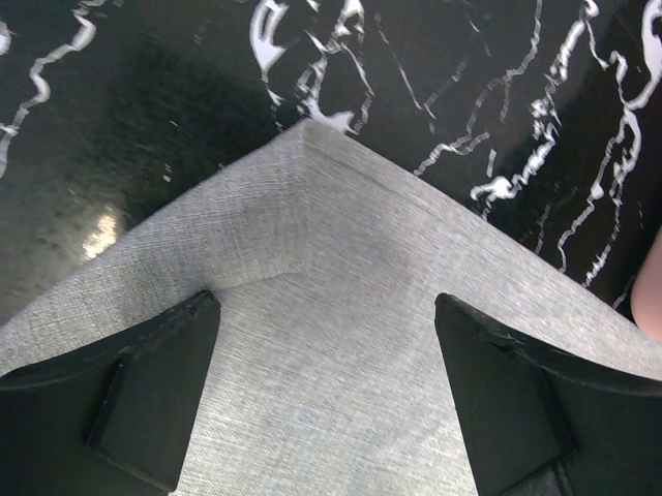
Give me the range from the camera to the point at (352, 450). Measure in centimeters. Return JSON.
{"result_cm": 18.0}

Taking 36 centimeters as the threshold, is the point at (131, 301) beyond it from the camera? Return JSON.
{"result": false}

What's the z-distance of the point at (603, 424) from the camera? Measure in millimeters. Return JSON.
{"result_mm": 60}

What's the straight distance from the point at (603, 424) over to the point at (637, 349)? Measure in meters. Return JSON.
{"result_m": 0.206}

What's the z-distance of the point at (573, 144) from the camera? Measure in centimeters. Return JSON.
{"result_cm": 18.8}

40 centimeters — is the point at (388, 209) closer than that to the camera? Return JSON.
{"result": true}

